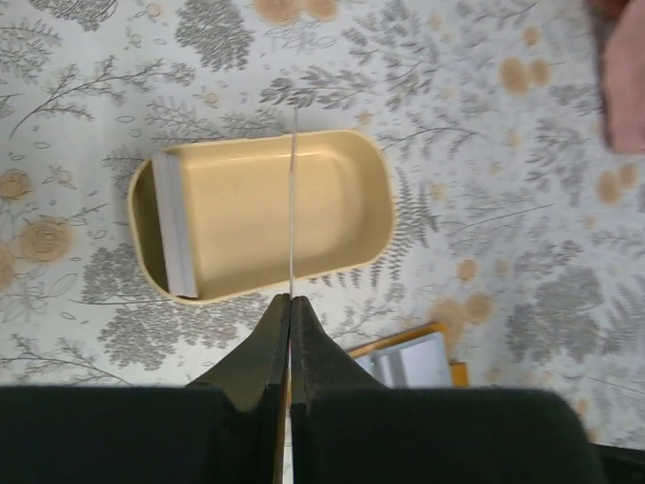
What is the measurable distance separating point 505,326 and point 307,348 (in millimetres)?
402

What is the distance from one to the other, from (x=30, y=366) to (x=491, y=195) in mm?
411

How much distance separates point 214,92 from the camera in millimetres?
325

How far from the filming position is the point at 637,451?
1.081 feet

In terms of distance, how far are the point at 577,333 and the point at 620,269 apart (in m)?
0.10

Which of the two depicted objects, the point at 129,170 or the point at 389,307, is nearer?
the point at 129,170

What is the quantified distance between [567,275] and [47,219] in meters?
0.49

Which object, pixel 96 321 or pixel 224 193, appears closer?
pixel 96 321

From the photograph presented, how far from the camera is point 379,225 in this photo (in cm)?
35.2

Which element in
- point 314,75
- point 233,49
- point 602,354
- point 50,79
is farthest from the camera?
point 602,354

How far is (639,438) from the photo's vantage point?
53.7 centimetres

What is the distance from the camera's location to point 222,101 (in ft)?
1.07

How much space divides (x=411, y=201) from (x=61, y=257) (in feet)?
0.92

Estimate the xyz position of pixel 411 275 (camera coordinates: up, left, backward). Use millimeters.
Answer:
(-29, -78, -400)

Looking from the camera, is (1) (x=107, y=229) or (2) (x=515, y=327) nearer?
(1) (x=107, y=229)

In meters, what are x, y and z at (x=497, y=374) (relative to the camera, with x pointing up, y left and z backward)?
(-0.130, -0.171, -0.442)

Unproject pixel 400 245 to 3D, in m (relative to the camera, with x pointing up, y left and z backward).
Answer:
(-0.003, -0.068, -0.395)

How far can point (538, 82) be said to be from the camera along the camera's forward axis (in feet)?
1.55

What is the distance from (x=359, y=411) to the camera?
0.03 meters

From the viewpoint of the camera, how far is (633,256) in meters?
0.54

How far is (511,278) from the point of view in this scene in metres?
0.45

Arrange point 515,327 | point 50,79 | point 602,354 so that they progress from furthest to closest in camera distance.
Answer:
point 602,354, point 515,327, point 50,79

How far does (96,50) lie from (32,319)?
0.18m
